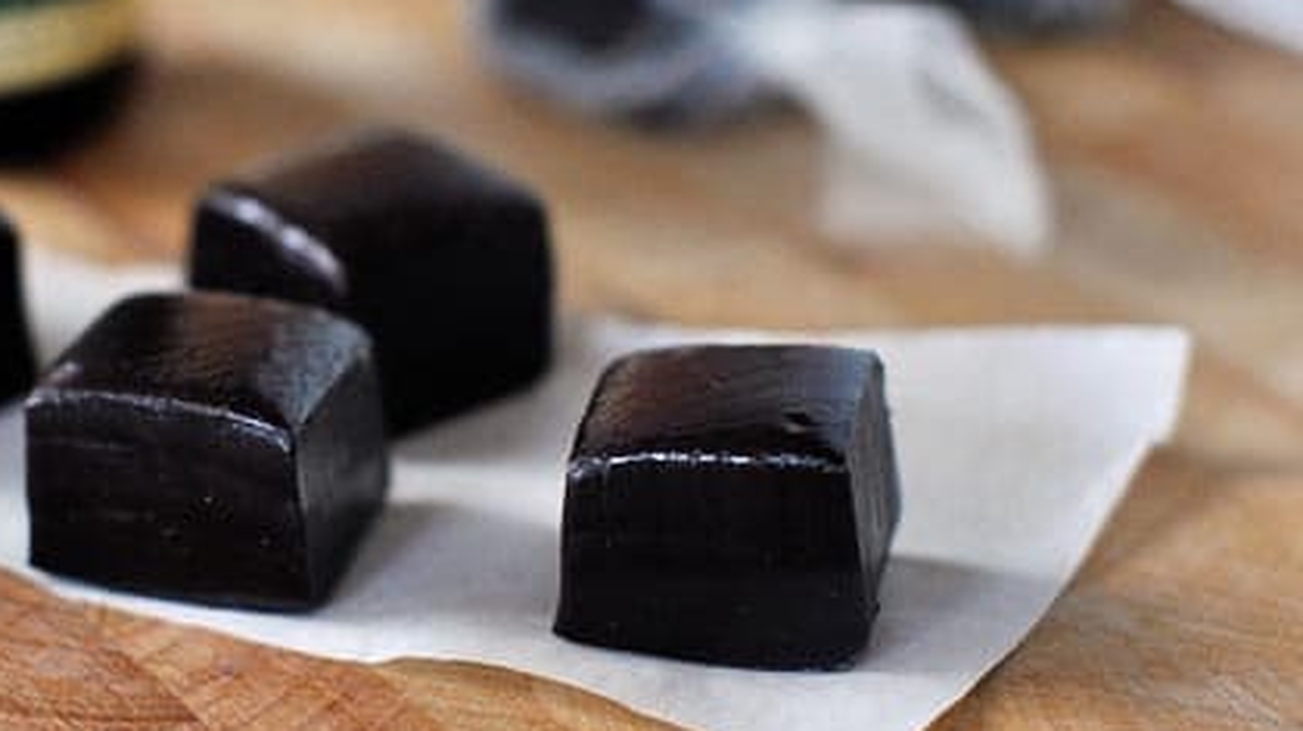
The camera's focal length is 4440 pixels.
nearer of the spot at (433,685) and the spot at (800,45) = The spot at (433,685)
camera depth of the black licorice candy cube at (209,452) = 320 mm
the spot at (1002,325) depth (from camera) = 367 mm
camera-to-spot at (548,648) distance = 320 mm
